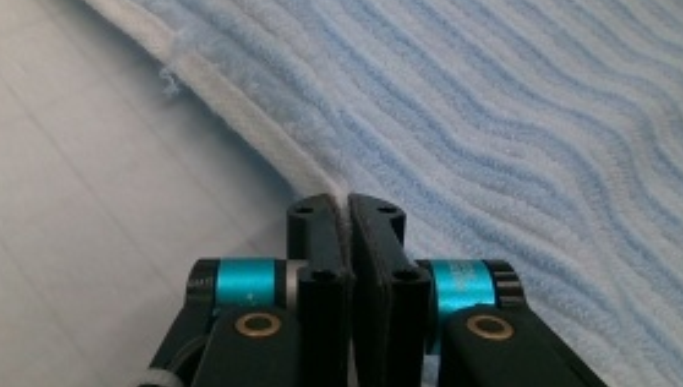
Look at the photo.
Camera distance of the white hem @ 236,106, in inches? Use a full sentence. The white hem @ 236,106 sits 4.4 inches from the camera.
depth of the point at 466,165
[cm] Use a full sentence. Relative to the camera, the point at 466,165 sits at a depth of 14.5 centimetres.
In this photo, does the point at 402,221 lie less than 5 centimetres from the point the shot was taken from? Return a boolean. False
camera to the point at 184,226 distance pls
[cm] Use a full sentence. In camera coordinates, the point at 184,226 has a depth of 11.1 centimetres.
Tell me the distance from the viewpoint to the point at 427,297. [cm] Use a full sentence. Seen from the camera, the point at 427,297 lies at a depth of 7.7 centimetres.
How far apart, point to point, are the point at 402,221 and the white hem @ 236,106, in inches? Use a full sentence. The point at 402,221 and the white hem @ 236,106 are 1.7 inches apart.
